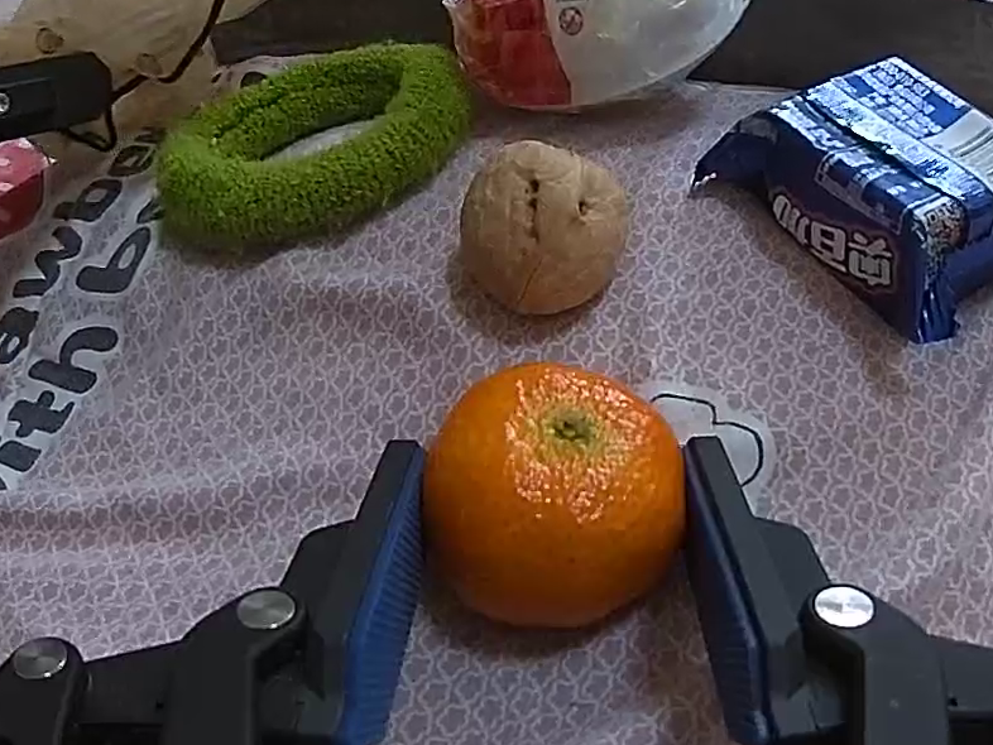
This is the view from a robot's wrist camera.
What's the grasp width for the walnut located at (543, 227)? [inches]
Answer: Looks like 1.3 in.
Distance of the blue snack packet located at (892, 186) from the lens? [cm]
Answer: It's 13.8 cm away.
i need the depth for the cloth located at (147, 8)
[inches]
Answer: 6.7 in from the camera.
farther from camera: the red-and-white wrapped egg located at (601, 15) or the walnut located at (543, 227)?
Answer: That would be the red-and-white wrapped egg.
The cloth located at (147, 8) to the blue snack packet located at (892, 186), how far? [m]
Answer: roughly 0.177 m
